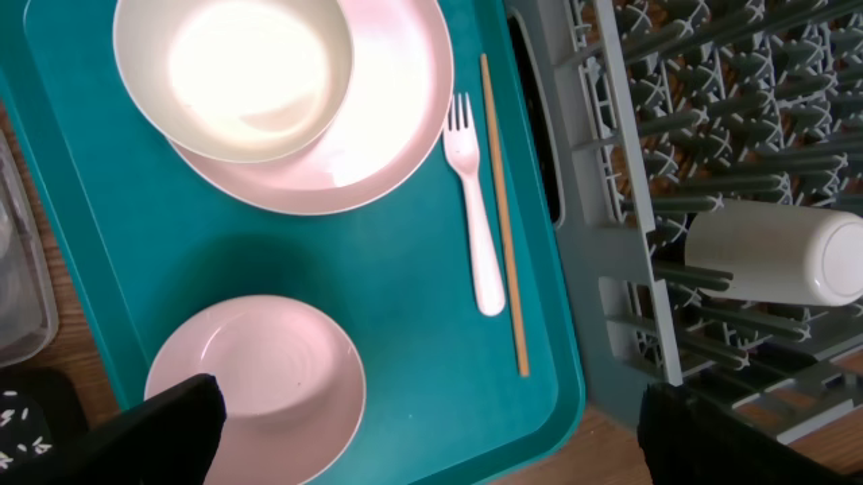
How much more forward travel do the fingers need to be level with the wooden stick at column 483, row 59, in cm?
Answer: About 26.6 centimeters, forward only.
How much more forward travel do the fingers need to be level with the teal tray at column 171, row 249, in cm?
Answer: About 17.3 centimeters, forward only.
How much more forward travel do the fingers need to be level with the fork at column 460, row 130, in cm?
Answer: About 24.1 centimeters, forward only.
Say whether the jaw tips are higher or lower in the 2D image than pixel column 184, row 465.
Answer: In the 2D image, the jaw tips appear higher than pixel column 184, row 465.
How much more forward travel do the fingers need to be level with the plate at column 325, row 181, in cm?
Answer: About 20.6 centimeters, forward only.
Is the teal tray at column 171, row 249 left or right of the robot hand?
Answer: That's left.
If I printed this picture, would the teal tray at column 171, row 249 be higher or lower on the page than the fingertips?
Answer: In the picture, the teal tray at column 171, row 249 appears higher than the fingertips.
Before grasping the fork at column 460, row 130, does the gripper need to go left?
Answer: no
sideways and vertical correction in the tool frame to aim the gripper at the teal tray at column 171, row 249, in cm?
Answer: Move 16.4 centimeters to the left and 5.2 centimeters down.
